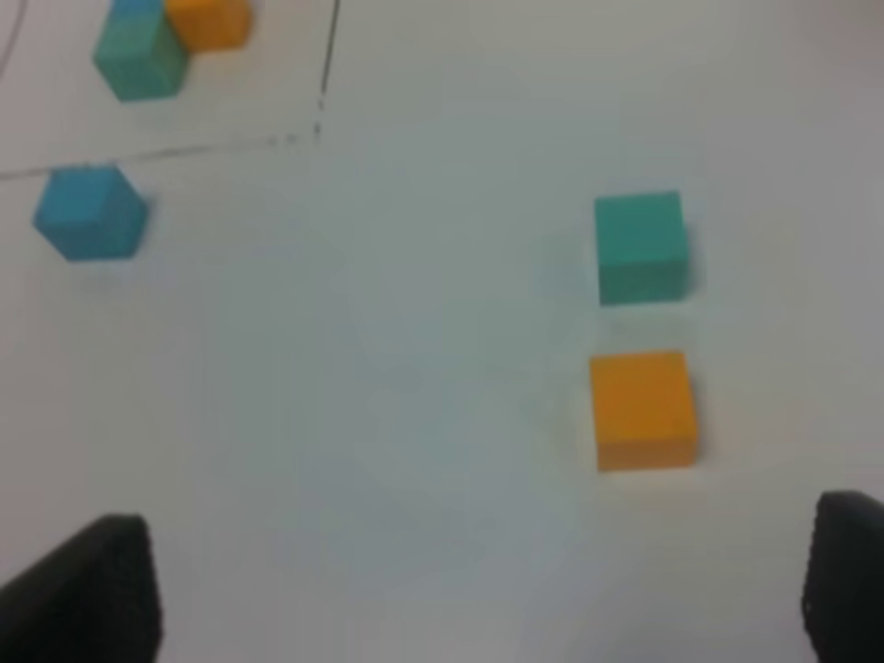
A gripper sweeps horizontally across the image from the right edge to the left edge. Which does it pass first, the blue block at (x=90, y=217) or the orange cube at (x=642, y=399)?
The orange cube
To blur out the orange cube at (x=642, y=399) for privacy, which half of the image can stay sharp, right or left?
Left
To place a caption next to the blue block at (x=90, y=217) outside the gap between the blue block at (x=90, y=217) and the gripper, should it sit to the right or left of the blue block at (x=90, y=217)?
Left
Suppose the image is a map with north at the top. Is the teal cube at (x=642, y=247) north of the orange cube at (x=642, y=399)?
Yes
